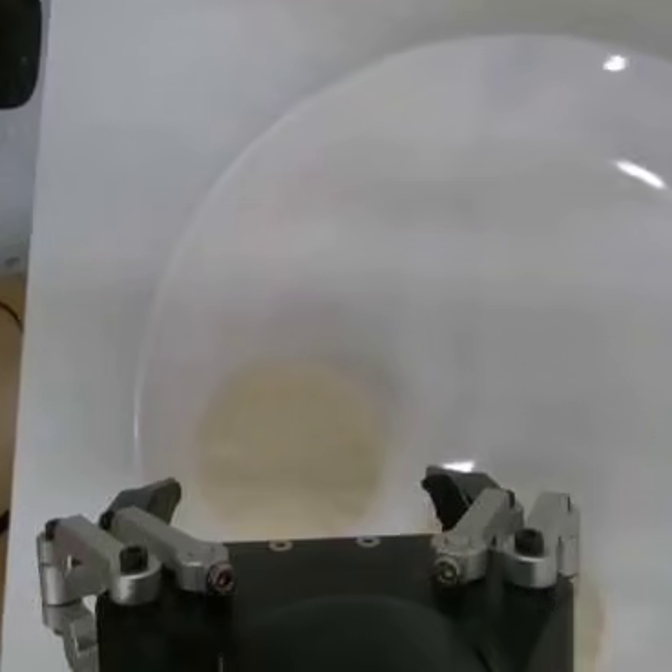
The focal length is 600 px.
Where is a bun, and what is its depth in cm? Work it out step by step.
Location: (289, 430)
Edges: (198, 449), (384, 449)
Apparent size = 384 - 198 = 186 px
Actual size ≈ 8.2 cm
Distance from the camera = focal length * actual size / apparent size = 600 * 8.2 / 186 = 26.5 cm
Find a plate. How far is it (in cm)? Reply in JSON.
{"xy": [634, 238], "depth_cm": 25.9}
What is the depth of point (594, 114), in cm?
25.3
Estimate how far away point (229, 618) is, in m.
0.14
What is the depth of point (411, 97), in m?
0.25
